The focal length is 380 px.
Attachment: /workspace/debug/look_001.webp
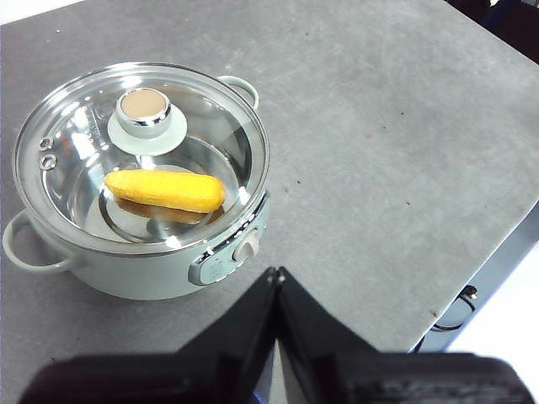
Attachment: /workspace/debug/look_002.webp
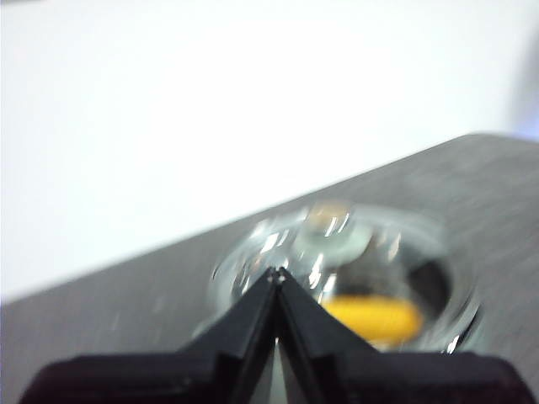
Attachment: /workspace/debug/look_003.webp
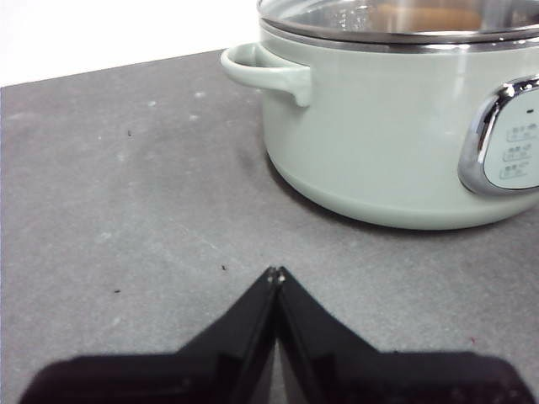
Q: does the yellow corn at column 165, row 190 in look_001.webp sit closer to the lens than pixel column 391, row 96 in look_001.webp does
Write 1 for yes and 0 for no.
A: 1
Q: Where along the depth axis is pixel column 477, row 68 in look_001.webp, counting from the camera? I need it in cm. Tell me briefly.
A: Its depth is about 75.6 cm.
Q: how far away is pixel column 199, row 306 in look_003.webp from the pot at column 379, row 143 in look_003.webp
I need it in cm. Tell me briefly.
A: Best guess: 14.9 cm.
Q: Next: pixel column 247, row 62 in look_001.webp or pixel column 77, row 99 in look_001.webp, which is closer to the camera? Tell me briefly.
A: Closer: pixel column 77, row 99 in look_001.webp
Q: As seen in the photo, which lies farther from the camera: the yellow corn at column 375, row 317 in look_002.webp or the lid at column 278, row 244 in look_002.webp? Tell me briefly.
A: The lid, by depth.
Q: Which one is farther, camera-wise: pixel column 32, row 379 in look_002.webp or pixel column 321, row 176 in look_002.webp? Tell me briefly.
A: That's pixel column 321, row 176 in look_002.webp.
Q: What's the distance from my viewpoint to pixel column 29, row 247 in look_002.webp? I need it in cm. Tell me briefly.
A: Roughly 65.1 cm from the viewpoint.
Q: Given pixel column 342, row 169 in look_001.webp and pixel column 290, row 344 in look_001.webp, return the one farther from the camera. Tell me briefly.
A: I think pixel column 342, row 169 in look_001.webp.
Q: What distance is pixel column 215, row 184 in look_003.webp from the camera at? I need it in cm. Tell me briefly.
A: I'd estimate 35.0 cm.
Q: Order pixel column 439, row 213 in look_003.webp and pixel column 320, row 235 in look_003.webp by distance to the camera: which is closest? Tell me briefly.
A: Looks like pixel column 439, row 213 in look_003.webp.
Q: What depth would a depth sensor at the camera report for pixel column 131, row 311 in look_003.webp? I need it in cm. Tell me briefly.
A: Estimated at 24.5 cm.
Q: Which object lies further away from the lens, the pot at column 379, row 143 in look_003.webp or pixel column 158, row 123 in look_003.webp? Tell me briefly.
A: Pixel column 158, row 123 in look_003.webp is the more distant one.
